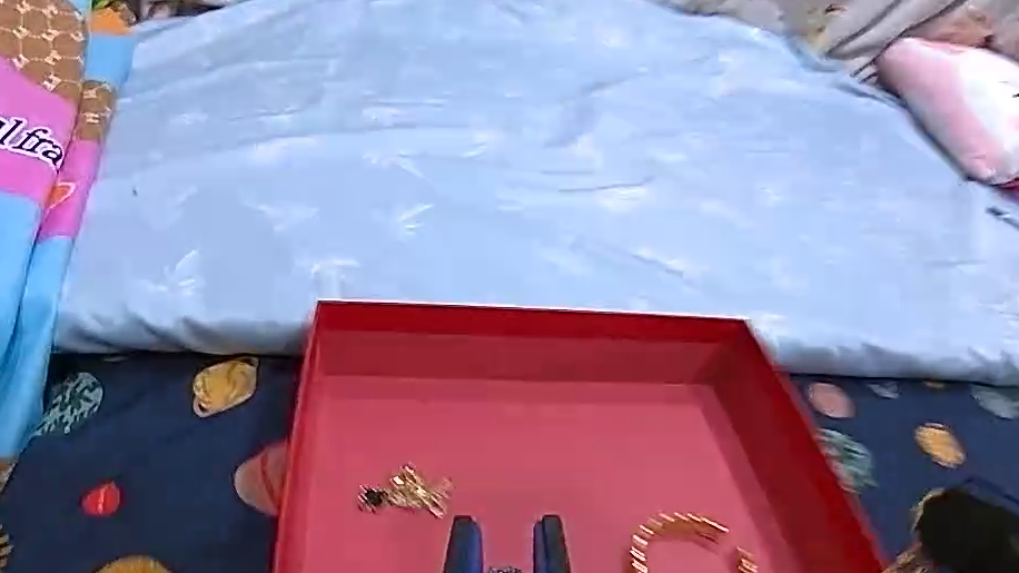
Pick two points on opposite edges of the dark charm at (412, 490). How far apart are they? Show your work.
True span ≈ 4.1 cm
Edge pixels: (361, 486), (449, 493)
Span in the image = √((449 - 361)² + (493 - 486)²) = 88 px
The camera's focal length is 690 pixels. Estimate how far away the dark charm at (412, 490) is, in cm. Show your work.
Depth = focal length × true span / span in the image = 690 × 4.1 / 88 = 32.1 cm
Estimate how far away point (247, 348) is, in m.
0.35
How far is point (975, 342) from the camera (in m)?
0.44
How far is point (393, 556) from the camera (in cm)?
28.4
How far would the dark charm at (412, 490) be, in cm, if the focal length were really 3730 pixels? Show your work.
Depth = focal length × true span / span in the image = 3730 × 4.1 / 88 = 173.8 cm
